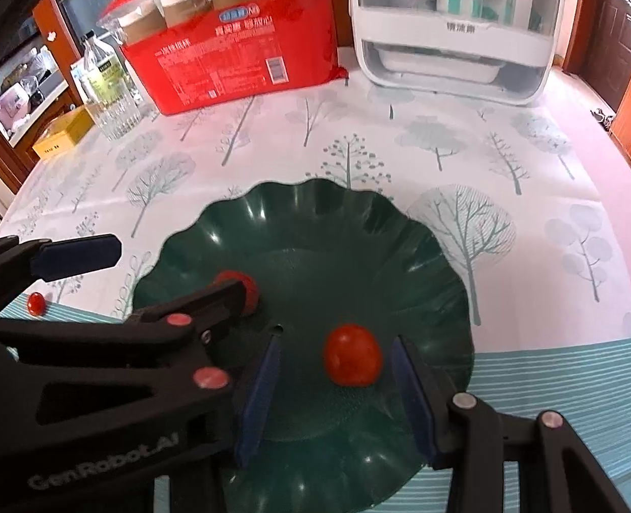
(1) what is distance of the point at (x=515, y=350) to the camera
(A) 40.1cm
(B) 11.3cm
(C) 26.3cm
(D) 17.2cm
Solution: (D) 17.2cm
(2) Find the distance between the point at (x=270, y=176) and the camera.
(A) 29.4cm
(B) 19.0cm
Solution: (A) 29.4cm
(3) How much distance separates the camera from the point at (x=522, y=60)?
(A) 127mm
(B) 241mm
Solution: (B) 241mm
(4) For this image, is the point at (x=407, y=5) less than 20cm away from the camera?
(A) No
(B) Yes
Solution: (A) No
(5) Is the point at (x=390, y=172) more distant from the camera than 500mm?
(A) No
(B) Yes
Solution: (A) No
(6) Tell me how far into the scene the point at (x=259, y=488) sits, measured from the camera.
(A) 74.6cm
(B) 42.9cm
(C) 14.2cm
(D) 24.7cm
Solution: (C) 14.2cm
